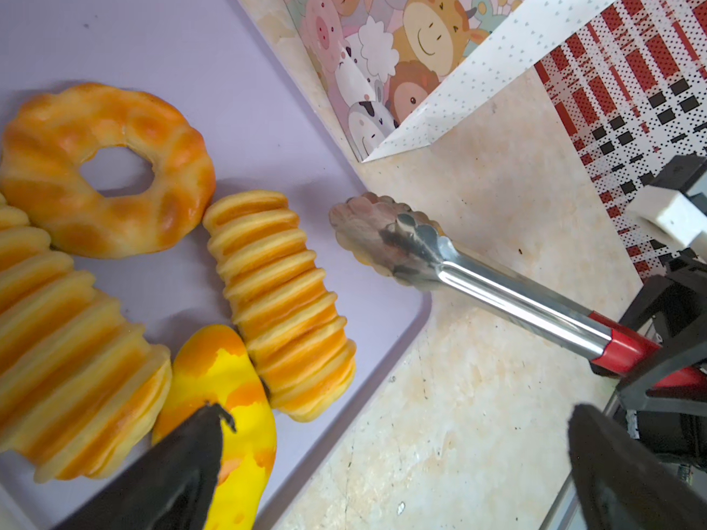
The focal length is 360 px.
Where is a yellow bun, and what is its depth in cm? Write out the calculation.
Position in the image: (66, 125)
Endpoints: (90, 256), (122, 90)
Apparent span = √((122 - 90)² + (256 - 90)²) = 169 px
Physical span ≈ 9.9 cm
Depth = focal length × physical span / apparent span = 360 × 9.9 / 169 = 21.1 cm
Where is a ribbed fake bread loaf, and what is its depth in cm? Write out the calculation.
Position in the image: (289, 323)
Endpoints: (232, 195), (329, 405)
Apparent span = √((329 - 232)² + (405 - 195)²) = 231 px
Physical span ≈ 14.0 cm
Depth = focal length × physical span / apparent span = 360 × 14.0 / 231 = 21.8 cm
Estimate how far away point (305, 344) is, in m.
0.225
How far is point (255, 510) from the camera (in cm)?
19.3
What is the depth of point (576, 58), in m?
0.686
